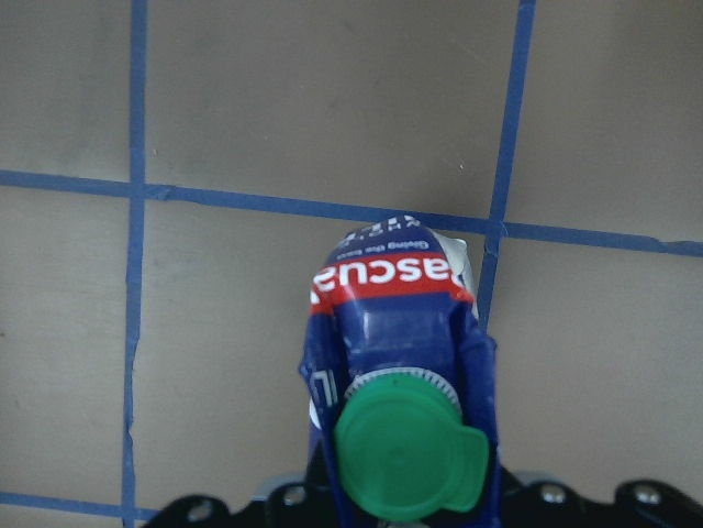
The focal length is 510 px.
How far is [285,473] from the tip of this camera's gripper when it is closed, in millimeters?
239

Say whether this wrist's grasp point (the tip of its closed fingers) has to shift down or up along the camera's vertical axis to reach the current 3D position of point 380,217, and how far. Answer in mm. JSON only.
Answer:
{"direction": "up", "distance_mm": 88}

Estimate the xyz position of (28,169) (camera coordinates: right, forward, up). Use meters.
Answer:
(-0.213, 0.333, 0.062)

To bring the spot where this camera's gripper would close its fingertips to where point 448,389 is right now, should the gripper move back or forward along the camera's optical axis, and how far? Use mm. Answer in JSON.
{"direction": "back", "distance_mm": 37}

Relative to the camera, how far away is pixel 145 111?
32.5 cm

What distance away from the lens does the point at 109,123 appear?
1.073 feet

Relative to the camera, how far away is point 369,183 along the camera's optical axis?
13.05 inches

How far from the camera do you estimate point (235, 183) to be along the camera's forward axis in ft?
1.092

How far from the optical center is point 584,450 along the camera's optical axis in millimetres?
364

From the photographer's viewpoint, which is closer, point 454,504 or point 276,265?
point 454,504

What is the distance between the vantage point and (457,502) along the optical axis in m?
0.116

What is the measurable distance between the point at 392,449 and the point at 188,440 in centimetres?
29.5

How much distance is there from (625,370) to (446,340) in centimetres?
28.3

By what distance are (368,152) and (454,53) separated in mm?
80

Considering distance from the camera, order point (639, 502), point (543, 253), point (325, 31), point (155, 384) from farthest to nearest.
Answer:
point (155, 384) → point (543, 253) → point (325, 31) → point (639, 502)

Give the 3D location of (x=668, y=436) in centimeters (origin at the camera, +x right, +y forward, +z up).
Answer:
(22.3, 36.1, -12.2)

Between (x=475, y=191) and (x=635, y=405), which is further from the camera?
(x=635, y=405)

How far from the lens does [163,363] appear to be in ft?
1.171

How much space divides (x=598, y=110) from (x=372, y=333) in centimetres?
26.8

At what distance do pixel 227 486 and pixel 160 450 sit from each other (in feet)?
0.181

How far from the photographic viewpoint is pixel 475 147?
1.070 feet

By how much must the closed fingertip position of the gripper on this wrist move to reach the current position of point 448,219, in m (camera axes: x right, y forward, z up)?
(0.050, 0.175, 0.087)

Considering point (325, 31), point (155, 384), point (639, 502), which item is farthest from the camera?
point (155, 384)

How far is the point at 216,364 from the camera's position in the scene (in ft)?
1.169

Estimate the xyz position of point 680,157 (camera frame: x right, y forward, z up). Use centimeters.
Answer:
(20.9, 32.5, 6.8)

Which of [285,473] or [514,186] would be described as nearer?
[514,186]

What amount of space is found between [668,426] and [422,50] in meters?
0.308
